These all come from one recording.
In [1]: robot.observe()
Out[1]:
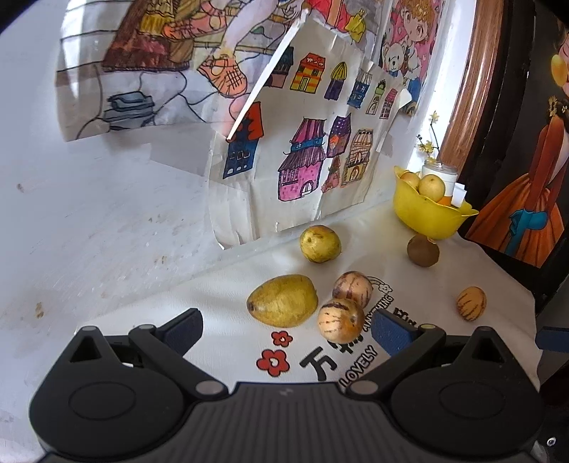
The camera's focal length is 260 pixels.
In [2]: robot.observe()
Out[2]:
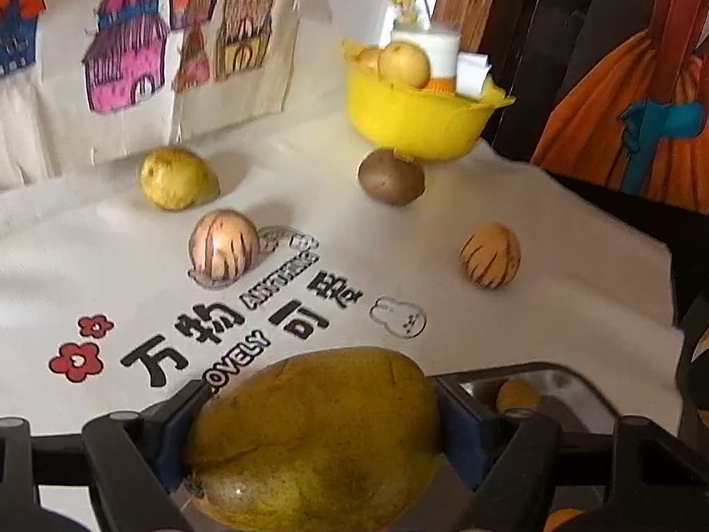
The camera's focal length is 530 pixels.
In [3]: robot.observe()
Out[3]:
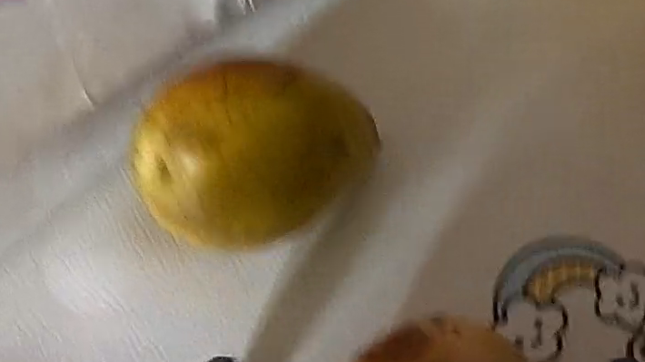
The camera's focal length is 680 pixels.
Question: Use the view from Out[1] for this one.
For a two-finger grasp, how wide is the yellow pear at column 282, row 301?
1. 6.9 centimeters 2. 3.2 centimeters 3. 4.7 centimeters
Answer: 1

